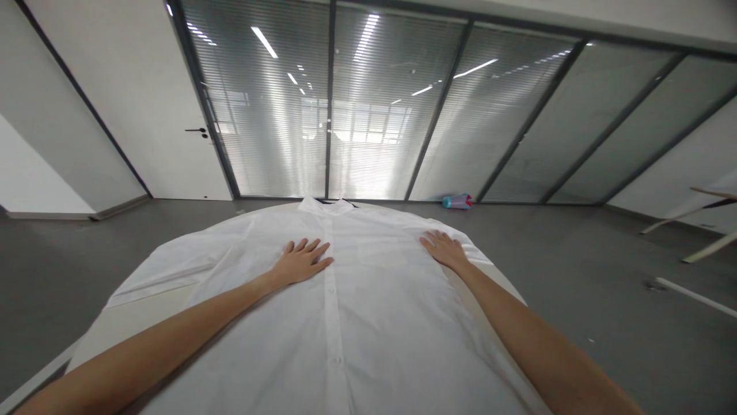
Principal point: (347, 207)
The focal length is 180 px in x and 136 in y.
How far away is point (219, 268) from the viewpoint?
1.280 ft

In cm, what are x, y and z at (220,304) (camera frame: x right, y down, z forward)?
(-20.1, 20.4, 28.9)

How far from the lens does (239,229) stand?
50.2 centimetres

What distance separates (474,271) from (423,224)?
0.227m

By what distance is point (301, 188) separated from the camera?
5421mm

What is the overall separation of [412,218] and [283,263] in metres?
0.431

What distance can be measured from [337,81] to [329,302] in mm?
4295

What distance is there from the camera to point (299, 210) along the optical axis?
59.8 centimetres

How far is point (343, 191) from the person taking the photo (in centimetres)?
345.0

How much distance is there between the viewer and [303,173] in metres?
5.497

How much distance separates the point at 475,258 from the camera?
0.477 meters

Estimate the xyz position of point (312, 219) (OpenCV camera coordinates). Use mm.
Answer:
(-106, 50, 567)

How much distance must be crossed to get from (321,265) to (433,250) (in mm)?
288

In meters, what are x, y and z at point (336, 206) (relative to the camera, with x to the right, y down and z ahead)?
(-0.038, -0.005, 0.644)

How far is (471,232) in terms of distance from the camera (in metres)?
2.316

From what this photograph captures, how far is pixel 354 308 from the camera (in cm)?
30.8
